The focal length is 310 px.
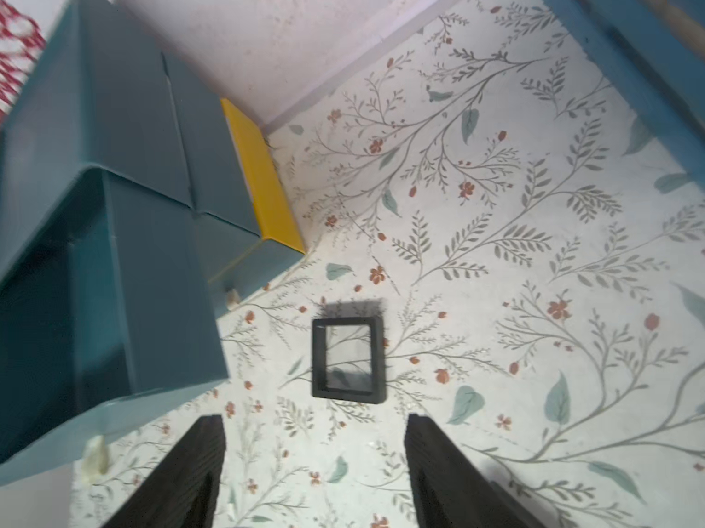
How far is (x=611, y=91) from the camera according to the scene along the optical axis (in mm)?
261

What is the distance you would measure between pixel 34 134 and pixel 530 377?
16.72 inches

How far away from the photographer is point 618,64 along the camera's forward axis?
9.74 inches

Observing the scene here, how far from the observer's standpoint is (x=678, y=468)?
211 millimetres

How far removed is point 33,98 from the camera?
0.237m

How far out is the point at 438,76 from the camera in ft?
1.066

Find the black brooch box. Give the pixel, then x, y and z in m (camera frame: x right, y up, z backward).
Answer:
(349,358), at (-0.005, -0.087, -0.309)

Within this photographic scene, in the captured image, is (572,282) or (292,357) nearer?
(572,282)

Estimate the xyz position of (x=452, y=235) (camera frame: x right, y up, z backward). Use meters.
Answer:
(0.087, 0.024, -0.290)

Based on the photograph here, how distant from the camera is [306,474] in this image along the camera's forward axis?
30.5 centimetres

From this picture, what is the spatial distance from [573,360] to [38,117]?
1.452 feet

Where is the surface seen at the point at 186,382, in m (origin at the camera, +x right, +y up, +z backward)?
(-0.086, -0.057, -0.149)

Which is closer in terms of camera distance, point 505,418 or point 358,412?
point 505,418

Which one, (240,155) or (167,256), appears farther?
(240,155)

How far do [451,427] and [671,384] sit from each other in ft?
0.445

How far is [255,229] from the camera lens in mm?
272

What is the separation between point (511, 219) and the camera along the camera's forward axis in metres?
0.273

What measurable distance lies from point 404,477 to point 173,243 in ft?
0.831
